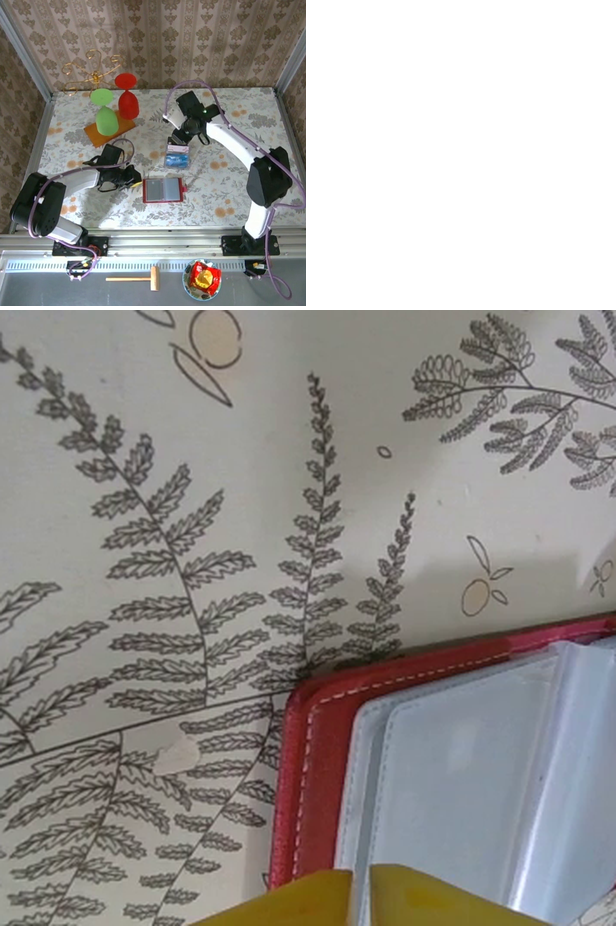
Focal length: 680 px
Can you tell me which is farther away, the surface at (6, 852) or the card holder at (483, 776)?
card holder at (483, 776)
How far off is the surface at (440, 731) from whoever took this picture? (Unit: millimeters)
126
Give the depth of the surface at (535, 715) relative to the camera. (Unit: millimeters)
150
What is the distance between the camera and the surface at (24, 652)? (Unit: millimeters)
83
Which of the surface at (174, 448) and the surface at (403, 513) is at the greater distance from the camera?
surface at (403, 513)
Depth to the surface at (607, 823), please. (Unit: millimeters)
190
